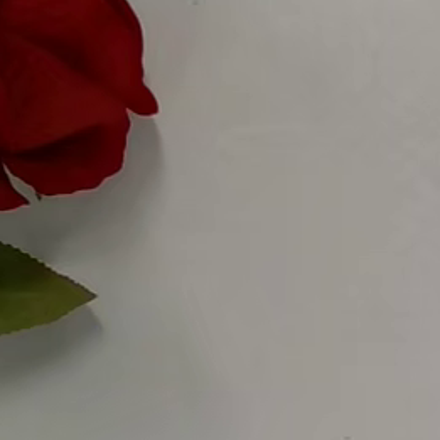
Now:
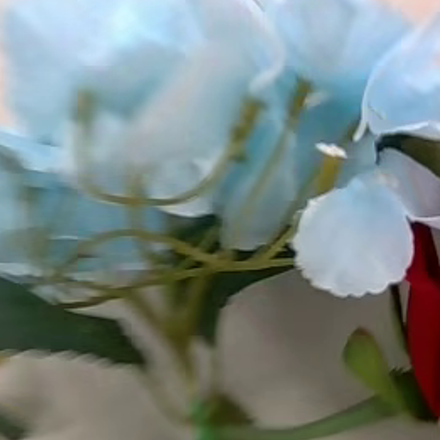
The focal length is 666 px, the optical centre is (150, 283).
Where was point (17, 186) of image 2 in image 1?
out of view
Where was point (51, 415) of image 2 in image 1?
out of view
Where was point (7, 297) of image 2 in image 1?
out of view
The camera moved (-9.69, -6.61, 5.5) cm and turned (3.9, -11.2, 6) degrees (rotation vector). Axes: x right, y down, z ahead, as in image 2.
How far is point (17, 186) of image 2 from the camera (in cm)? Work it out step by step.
Match in image 1: out of view, so can't triangulate
Estimated depth ≈ 19.1 cm
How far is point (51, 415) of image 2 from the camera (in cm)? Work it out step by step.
Match in image 1: out of view, so can't triangulate
Estimated depth ≈ 25.8 cm
